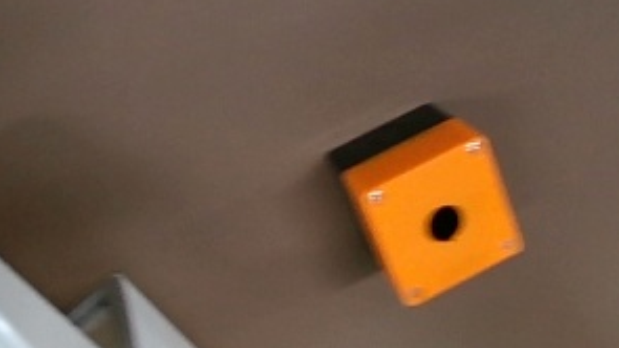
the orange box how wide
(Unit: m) 0.078
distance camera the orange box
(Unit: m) 0.426
